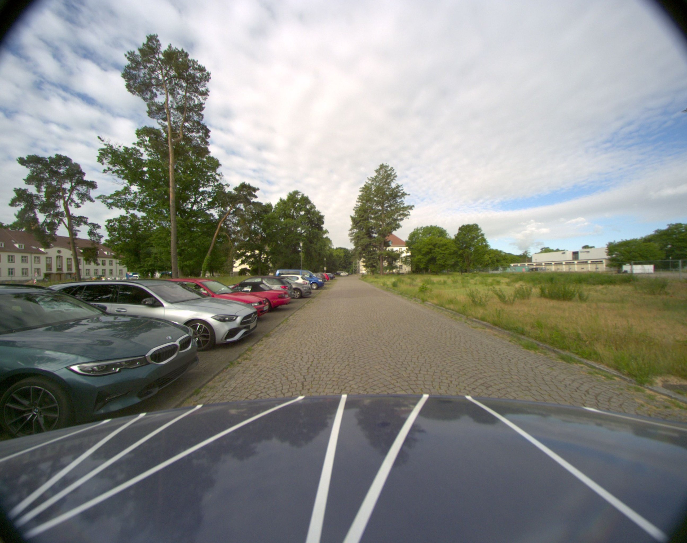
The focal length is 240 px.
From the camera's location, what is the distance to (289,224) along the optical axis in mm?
68166

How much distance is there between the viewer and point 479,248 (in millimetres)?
48469

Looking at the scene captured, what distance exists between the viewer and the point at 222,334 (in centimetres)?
492

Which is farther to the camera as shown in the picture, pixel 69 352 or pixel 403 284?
pixel 403 284

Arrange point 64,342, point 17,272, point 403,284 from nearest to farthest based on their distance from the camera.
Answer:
point 64,342, point 403,284, point 17,272

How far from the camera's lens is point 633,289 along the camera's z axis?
39.0 ft

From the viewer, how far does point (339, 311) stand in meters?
10.1

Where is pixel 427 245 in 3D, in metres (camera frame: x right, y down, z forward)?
(23.66, -8.10, 69.06)

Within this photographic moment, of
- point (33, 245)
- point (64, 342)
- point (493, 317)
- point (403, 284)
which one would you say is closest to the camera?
point (64, 342)

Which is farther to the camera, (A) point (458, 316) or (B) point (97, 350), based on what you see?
(A) point (458, 316)

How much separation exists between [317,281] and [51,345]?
20526 mm

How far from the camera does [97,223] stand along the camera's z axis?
4253cm

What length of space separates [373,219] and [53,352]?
64.5m

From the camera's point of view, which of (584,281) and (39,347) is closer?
(39,347)

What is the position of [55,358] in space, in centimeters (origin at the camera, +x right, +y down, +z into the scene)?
(-299, 87, 250)

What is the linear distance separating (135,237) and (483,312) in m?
77.7

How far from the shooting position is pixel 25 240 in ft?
247

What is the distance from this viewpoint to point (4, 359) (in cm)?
235

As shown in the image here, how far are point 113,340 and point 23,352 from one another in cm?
68

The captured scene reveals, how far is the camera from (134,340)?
10.3ft

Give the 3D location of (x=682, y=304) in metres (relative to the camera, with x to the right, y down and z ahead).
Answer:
(12.73, 1.13, 9.09)

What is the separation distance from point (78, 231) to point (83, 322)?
190 ft

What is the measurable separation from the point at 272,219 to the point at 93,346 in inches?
2351
